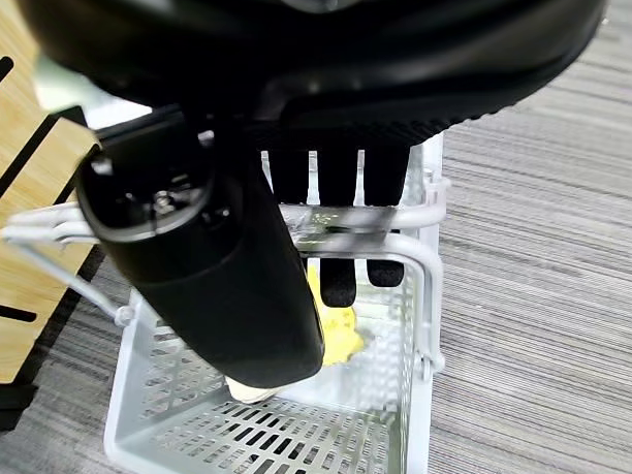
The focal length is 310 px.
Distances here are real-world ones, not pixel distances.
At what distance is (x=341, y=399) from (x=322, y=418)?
85mm

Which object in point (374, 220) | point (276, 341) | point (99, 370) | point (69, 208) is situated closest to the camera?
point (276, 341)

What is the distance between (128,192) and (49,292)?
24.96 inches

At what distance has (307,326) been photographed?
0.270 feet

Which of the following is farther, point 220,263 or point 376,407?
point 376,407

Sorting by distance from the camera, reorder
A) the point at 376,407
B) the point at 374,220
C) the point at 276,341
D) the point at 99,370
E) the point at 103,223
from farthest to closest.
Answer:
the point at 99,370
the point at 376,407
the point at 374,220
the point at 276,341
the point at 103,223

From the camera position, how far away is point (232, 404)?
35.4cm

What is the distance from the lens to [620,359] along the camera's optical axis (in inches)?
20.89

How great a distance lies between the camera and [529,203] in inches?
26.64

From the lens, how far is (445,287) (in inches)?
24.03

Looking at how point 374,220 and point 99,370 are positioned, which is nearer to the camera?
point 374,220

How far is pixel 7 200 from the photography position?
437 mm

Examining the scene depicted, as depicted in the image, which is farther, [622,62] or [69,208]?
[622,62]

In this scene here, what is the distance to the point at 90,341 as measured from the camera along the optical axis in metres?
0.622

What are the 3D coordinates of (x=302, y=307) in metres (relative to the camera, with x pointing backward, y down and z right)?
(-0.078, 0.018, -0.003)

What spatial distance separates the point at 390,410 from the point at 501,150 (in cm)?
63.8

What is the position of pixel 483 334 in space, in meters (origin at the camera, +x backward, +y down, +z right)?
(-0.569, 0.179, 0.308)

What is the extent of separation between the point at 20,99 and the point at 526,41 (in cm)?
60.4

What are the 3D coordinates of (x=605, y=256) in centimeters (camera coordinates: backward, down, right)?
(-61.2, 3.9, 56.9)

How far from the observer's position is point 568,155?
0.721 m

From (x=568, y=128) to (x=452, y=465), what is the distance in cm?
77.9

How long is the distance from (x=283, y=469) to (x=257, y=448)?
0.101ft

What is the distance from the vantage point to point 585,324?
1.840 ft
